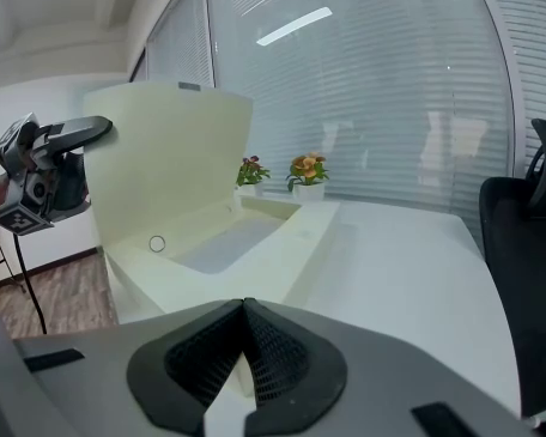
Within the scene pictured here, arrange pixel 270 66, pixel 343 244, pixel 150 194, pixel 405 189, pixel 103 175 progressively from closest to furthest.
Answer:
1. pixel 103 175
2. pixel 150 194
3. pixel 343 244
4. pixel 405 189
5. pixel 270 66

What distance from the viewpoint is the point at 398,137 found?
0.426 metres

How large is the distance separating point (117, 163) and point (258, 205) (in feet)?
0.953

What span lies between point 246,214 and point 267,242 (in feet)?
0.773

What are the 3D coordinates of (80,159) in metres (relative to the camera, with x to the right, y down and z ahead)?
(-0.231, -0.070, 0.140)

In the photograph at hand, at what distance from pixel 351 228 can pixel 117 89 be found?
17.66 inches

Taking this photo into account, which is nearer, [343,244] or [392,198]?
[343,244]

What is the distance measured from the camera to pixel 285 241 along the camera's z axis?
0.207m

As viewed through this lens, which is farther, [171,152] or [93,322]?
[93,322]

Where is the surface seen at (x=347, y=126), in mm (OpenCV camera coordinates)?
(231, -272, 497)

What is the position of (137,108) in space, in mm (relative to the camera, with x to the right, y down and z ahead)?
(-169, -141, 167)

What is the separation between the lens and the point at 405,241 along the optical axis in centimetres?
29.4

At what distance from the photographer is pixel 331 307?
19.1 cm

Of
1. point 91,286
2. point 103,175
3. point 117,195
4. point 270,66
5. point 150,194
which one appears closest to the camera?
point 103,175

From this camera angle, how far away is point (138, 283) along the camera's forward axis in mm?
133

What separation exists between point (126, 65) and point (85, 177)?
315.6 centimetres

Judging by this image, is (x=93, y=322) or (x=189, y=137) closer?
(x=189, y=137)

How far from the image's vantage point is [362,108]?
0.453 m

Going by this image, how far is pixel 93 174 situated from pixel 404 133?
650 mm

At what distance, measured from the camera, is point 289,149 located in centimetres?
64.2

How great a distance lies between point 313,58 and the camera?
46.5 centimetres

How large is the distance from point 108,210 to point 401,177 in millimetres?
653

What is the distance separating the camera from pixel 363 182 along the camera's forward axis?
0.527m
